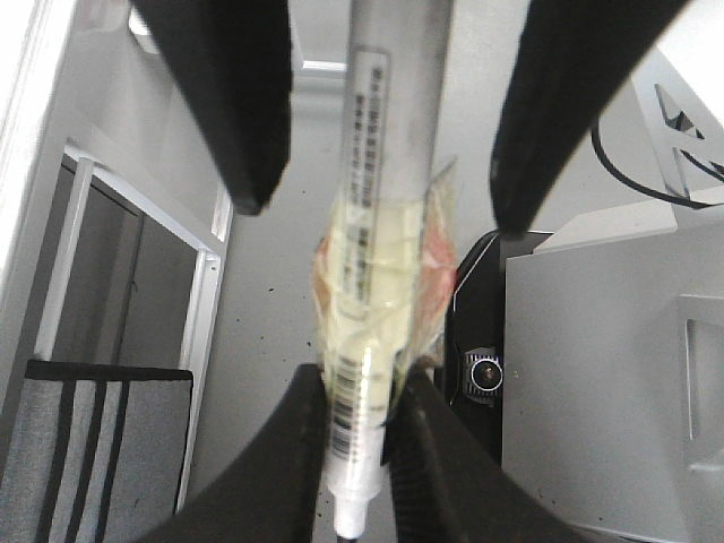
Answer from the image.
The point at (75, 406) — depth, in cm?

about 37.6 centimeters

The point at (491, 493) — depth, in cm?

about 7.2 centimeters

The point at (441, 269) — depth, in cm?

about 10.6 centimeters

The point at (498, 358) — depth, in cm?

about 86.6 centimeters

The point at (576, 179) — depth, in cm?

about 112.4 centimeters

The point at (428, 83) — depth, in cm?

about 8.2 centimeters

